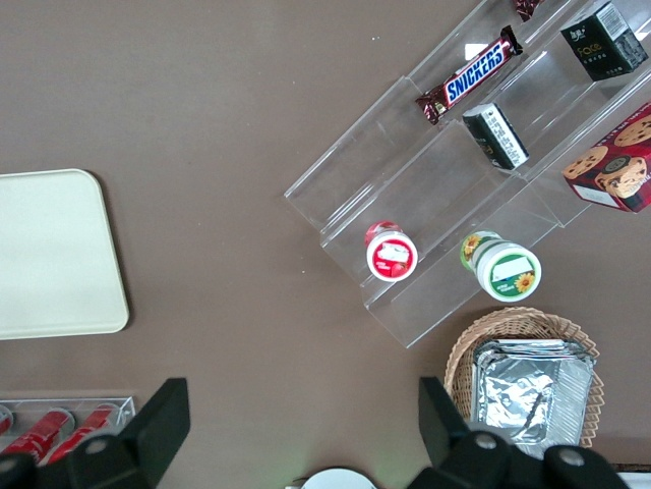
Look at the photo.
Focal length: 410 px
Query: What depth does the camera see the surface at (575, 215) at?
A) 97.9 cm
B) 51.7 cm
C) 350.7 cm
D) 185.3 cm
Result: B
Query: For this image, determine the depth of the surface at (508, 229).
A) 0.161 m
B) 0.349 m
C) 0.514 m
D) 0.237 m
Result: C
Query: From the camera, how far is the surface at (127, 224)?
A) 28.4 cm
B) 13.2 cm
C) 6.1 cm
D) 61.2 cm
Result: D
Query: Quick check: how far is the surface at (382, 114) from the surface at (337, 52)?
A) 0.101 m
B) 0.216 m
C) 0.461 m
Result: A
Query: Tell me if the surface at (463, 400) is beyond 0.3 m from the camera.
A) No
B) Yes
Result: B
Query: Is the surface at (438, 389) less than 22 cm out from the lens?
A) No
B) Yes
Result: B
